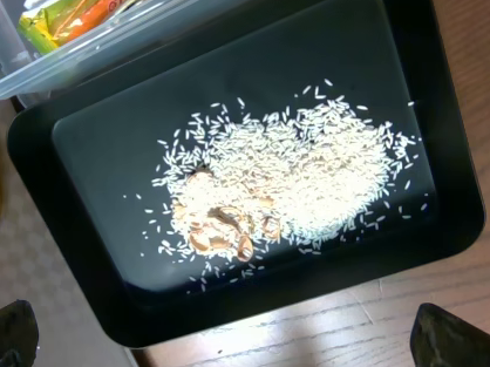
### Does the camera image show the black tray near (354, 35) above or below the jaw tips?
above

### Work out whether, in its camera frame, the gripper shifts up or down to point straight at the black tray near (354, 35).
up

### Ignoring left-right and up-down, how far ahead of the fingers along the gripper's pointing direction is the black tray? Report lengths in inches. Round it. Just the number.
8

